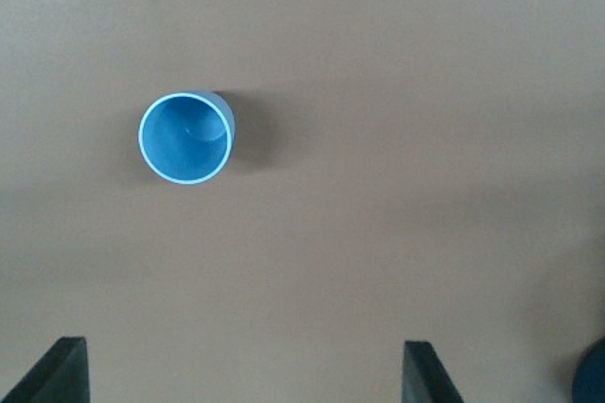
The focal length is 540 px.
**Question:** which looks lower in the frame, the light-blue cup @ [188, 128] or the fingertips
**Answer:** The fingertips.

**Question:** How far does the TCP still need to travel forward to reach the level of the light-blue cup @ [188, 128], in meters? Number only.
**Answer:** 0.404

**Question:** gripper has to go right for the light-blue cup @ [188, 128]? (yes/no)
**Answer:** No.

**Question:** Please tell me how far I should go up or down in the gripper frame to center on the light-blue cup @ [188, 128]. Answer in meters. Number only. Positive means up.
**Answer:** 0.045

